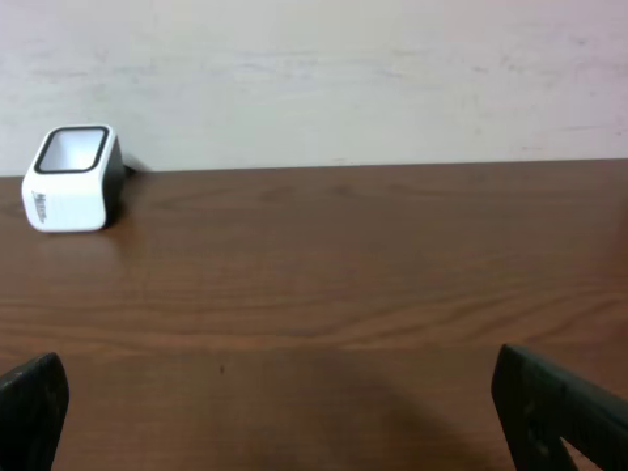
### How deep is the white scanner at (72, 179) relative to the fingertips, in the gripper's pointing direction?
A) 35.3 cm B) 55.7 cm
A)

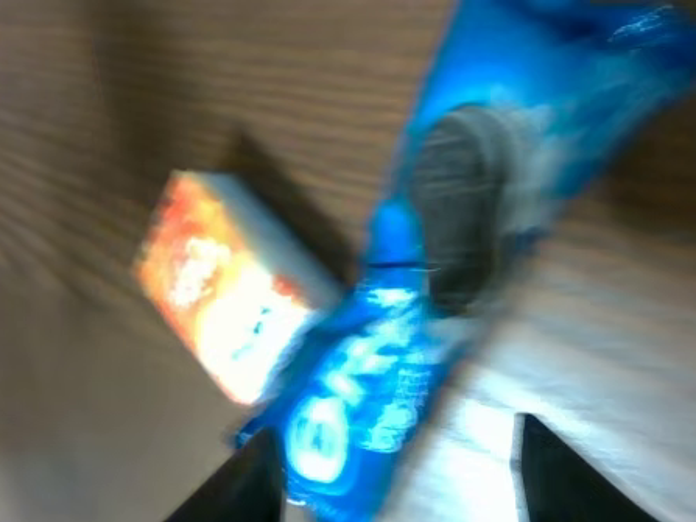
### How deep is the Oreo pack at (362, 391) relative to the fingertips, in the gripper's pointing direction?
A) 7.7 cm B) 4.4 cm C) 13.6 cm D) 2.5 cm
B)

